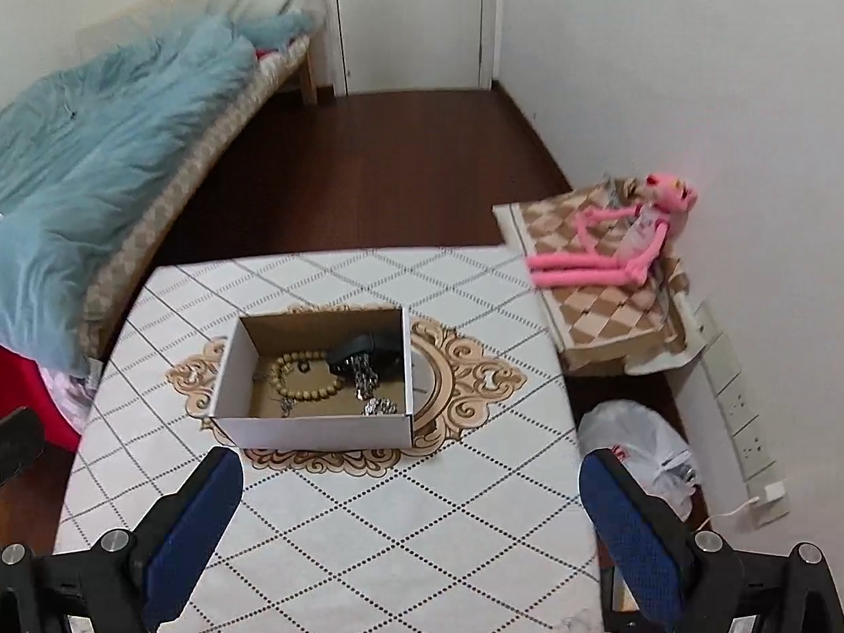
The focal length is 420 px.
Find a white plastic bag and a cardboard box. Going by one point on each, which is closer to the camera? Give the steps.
White plastic bag: pixel (637, 434), depth ≈ 70.1 cm
Cardboard box: pixel (245, 406), depth ≈ 41.4 cm
Depths: 41.4 < 70.1
Closer: cardboard box
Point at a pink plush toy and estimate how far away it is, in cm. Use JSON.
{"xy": [659, 216], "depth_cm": 72.3}
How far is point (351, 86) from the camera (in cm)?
216.1
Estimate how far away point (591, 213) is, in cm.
88.4
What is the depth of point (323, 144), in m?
1.761
